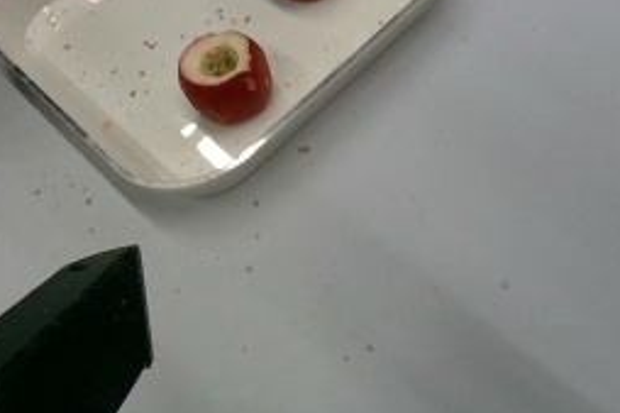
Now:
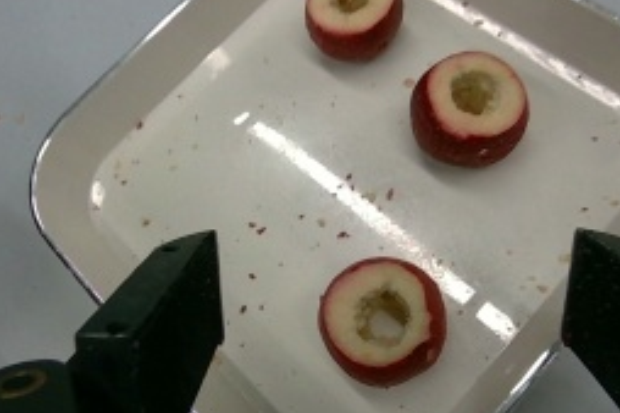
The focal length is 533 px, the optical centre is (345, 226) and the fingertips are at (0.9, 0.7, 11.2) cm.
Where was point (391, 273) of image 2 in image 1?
[228, 37]
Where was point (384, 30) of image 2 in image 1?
out of view
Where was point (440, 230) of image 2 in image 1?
[280, 40]
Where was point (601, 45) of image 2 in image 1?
out of view
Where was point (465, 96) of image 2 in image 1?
out of view
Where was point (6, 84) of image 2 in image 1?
out of view
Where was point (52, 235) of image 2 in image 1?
out of view
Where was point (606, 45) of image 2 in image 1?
out of view
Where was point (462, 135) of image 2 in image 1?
out of view
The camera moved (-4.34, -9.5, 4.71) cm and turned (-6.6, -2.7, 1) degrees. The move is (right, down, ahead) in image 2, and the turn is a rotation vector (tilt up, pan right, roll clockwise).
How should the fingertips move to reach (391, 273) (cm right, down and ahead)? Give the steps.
Same point in image 1: (228, 37)
Lens distortion: small
Corrected for the turn = (228, 37) rotated by (6.6, 2.7, -1) degrees = (245, -31)
Parallax in y = -31 − 273 = -304 px
Pixels from centre = -31 − 226 = -257 px
Depth = (focal length × move down − pixels from centre × move ahead) ÷ parallax = (533 × (-9.5) − (-257) × 4.71) ÷ (-304) = (-5063.5 − (-1210.47)) ÷ (-304) = -3853.03 ÷ (-304) = 12.7 cm
Right of the camera = (x − centre x) × depth ÷ focal length = (391 − 345) × 12.7 ÷ 533 = 1.1 cm
Down from the camera = (y − centre y) × depth ÷ focal length = (273 − 226) × 12.7 ÷ 533 = 1.1 cm
Offset = (right, down, depth) − fingertips = (1.1, 1.1, 12.7) − (0.9, 0.7, 11.2) = (0.2, 0.4, 1.5) cm
Between the fingers? maybe
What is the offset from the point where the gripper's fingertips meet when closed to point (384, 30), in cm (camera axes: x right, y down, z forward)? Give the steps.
Same point in image 1: out of view, so can't triangulate
Depth by eye ≈ 15.4 cm
Right of the camera = (x − centre x) × depth ÷ focal length = (384 − 345) × 15.4 ÷ 533 = 1.1 cm
Down from the camera = (y − centre y) × depth ÷ focal length = (30 − 226) × 15.4 ÷ 533 = -5.7 cm
Offset = (right, down, depth) − fingertips = (1.1, -5.7, 15.4) − (0.9, 0.7, 11.2) = (0.2, -6.4, 4.2) cm
Between the fingers? no
